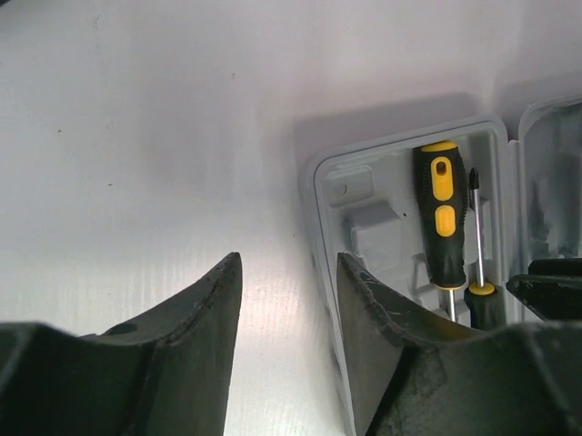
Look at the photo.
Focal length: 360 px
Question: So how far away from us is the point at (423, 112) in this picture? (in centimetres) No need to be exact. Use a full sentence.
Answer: Seen from the camera, the point at (423, 112) lies at a depth of 20 centimetres.

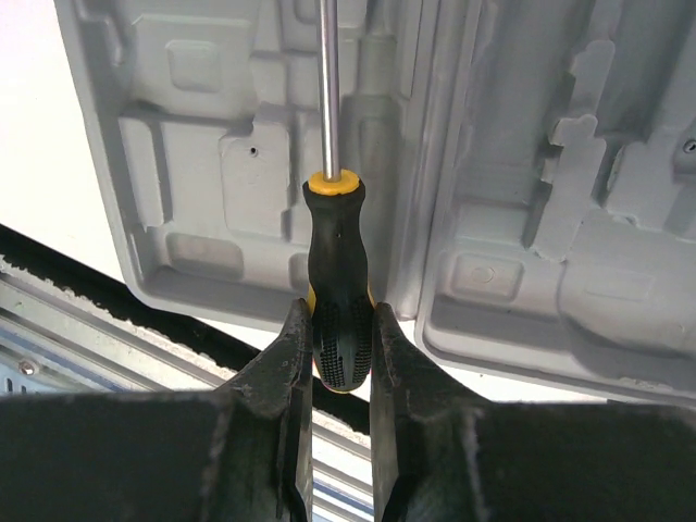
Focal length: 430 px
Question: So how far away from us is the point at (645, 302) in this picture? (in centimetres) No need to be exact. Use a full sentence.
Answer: Seen from the camera, the point at (645, 302) lies at a depth of 16 centimetres.

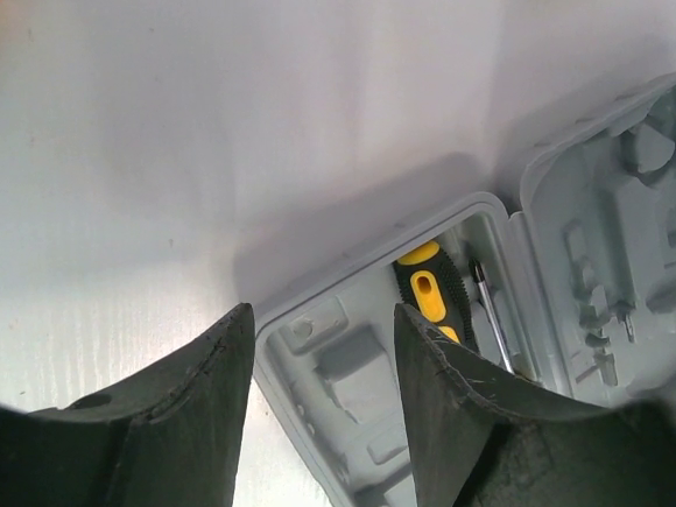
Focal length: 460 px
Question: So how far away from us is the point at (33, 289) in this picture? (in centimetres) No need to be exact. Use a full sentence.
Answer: Seen from the camera, the point at (33, 289) lies at a depth of 15 centimetres.

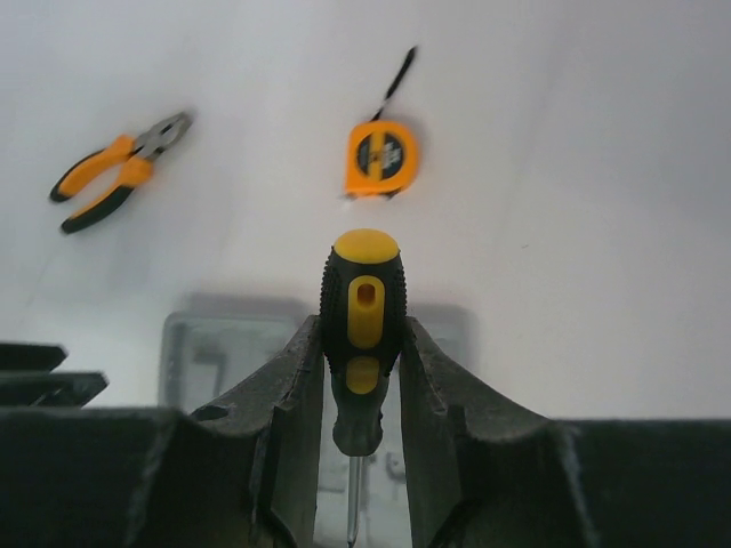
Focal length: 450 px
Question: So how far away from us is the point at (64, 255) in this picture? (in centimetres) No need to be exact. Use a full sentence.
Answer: Seen from the camera, the point at (64, 255) lies at a depth of 43 centimetres.

